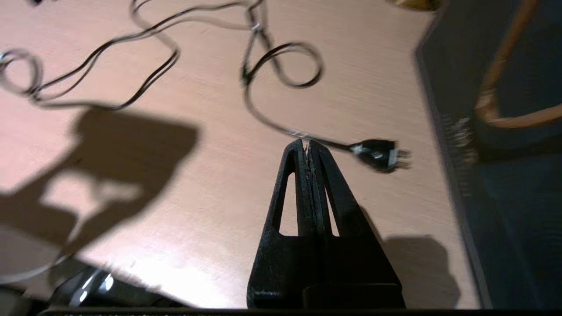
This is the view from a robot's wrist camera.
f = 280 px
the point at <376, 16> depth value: 16.1 in
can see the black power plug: yes
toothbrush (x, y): not visible
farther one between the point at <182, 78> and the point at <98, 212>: the point at <182, 78>
